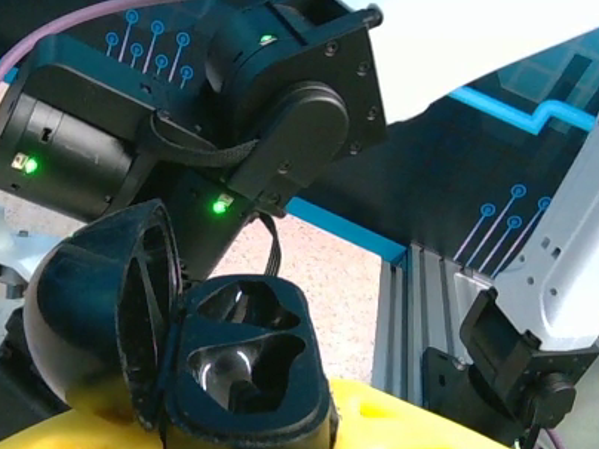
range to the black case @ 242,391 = 0.076 m
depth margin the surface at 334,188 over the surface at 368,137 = 0.520 m
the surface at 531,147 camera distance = 0.715 m
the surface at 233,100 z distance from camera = 0.234 m
